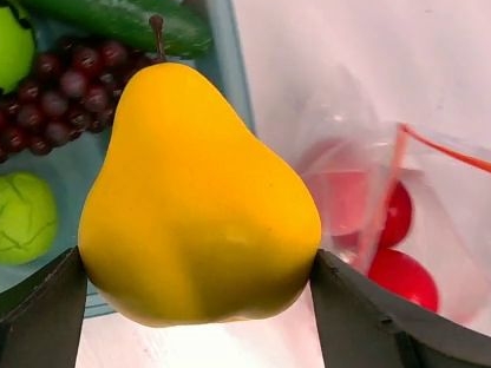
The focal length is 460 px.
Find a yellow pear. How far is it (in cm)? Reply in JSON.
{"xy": [196, 198], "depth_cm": 12.5}
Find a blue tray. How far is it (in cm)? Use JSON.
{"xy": [236, 69], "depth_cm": 35.8}
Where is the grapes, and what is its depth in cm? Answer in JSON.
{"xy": [32, 104], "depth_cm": 34.1}
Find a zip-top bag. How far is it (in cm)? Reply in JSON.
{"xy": [444, 223], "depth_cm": 49.0}
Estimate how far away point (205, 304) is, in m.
0.129
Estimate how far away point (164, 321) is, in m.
0.133
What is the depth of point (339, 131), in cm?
46.8
